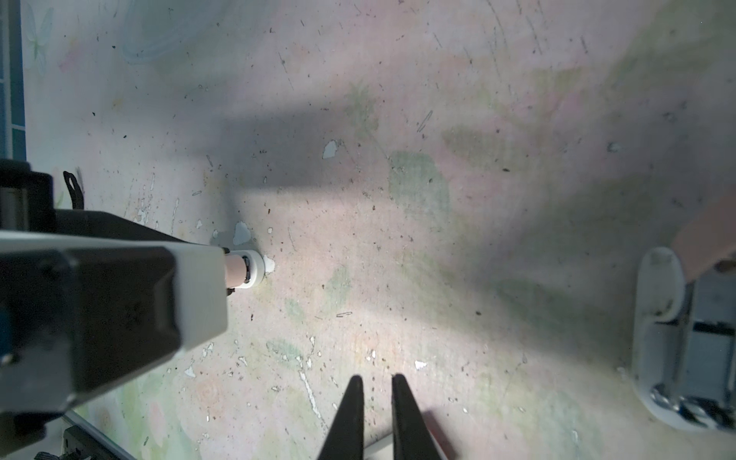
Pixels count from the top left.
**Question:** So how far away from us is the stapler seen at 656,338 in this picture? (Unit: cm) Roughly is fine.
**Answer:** Roughly 10 cm.

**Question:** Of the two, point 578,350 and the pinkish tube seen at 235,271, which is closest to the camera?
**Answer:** Point 578,350.

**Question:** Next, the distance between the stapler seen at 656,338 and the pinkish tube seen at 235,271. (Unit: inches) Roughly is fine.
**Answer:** Roughly 9 in.

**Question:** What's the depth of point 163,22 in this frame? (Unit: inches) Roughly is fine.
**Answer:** Roughly 10 in.

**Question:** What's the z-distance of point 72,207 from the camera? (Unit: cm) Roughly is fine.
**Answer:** Roughly 32 cm.

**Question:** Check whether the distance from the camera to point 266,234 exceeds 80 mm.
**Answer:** Yep.

